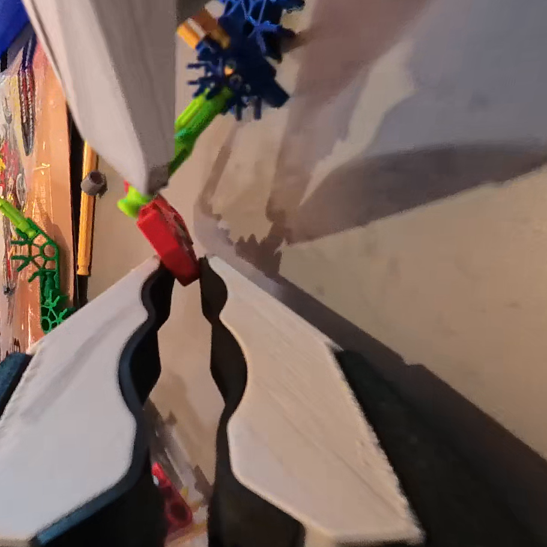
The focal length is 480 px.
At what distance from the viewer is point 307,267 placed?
13.6cm

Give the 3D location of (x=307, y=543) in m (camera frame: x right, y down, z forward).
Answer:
(0.004, 0.036, 0.063)

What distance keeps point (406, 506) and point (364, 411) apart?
1.8cm

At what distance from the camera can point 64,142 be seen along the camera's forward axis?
0.227 metres

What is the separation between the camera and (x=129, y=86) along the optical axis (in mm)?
74

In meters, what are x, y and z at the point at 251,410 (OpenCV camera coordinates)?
(-0.004, 0.024, 0.081)

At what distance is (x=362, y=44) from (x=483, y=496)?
0.339 feet

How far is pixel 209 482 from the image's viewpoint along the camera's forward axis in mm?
161

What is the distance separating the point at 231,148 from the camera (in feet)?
0.529

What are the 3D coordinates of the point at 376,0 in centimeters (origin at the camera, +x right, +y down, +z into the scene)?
(2.2, -6.3, 12.6)

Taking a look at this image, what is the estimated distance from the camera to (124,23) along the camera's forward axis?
6.4cm

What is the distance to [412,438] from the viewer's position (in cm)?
8.0

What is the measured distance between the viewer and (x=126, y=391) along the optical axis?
0.081 m

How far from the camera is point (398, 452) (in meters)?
0.077
